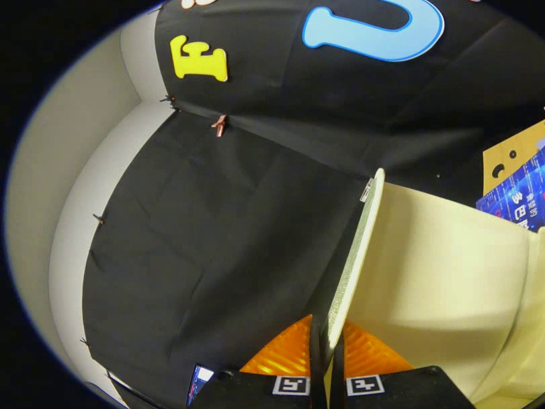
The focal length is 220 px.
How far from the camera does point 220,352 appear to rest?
56.5cm

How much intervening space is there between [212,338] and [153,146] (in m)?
1.019

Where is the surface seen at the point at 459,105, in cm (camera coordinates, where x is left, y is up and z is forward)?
(-45.5, 32.7, 36.5)

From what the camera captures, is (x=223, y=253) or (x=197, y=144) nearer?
(x=223, y=253)

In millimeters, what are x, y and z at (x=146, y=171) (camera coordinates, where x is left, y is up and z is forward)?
(619, 194, 927)

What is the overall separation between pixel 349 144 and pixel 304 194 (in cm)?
26.9

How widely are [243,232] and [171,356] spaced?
2.020 ft

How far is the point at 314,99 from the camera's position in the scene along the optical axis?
0.656 m

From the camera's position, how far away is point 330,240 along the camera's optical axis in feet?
2.347

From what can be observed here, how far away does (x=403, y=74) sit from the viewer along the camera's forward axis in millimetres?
394

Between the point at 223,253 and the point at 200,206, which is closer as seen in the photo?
the point at 223,253

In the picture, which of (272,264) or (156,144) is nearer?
(272,264)

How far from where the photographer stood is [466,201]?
1.923ft

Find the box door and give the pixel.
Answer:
(356, 259)

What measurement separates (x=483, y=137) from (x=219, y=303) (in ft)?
3.344

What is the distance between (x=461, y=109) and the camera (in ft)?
1.224

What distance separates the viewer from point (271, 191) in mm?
815

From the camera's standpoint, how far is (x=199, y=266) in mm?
710
